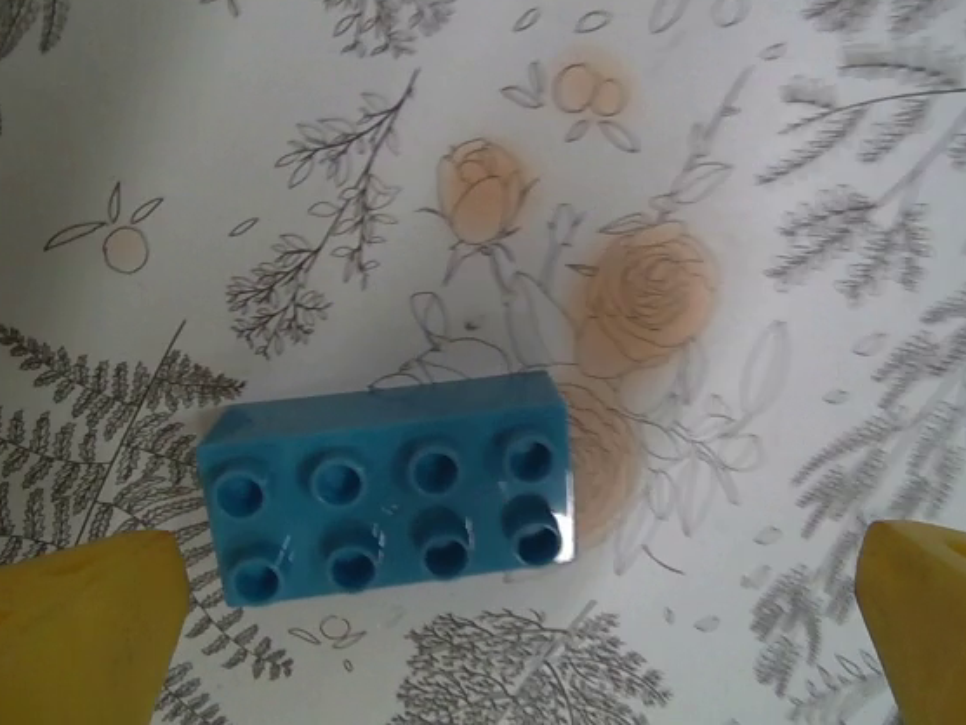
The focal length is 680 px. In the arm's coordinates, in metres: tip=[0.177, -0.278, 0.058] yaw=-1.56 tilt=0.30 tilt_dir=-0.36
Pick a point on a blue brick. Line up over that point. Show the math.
Blue brick: at (357, 491)
Where the gripper would land: (503, 478)
Error right in the image: about -0.025 m
Error up in the image: about 0.000 m
Image right, in the arm's axes = (cos(yaw), sin(yaw)) = (cos(-1.56), sin(-1.56)) = (0.011, -1.000)
Image up, in the arm's axes = (-sin(yaw), cos(yaw)) = (1.000, 0.011)
Move = error right * image right + error up * image up = -0.025 * (0.011, -1.000) + 0.000 * (1.000, 0.011) = (0.000, 0.025) m
New position = tip + move = (0.177, -0.278) + (0.000, 0.025) = (0.177, -0.253) m
Distance to move = sqrt(0.000^2 + 0.025^2) = 0.025 m
Lined up already (within 0.02 m)? 0.025 >= 0.02, so no
